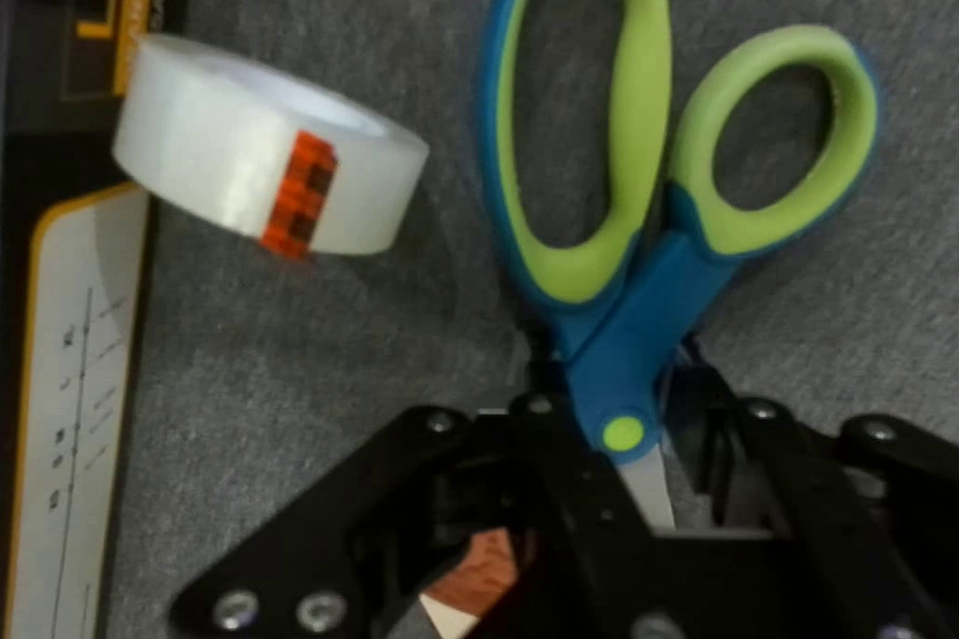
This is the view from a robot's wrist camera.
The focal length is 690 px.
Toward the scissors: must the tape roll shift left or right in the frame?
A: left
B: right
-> B
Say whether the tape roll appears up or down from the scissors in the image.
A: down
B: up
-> B
